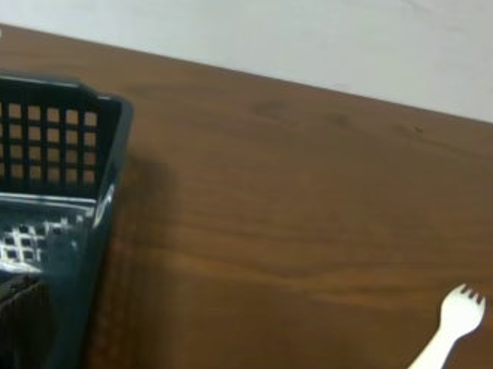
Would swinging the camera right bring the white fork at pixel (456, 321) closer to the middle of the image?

yes

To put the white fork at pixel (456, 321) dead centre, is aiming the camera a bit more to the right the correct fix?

yes

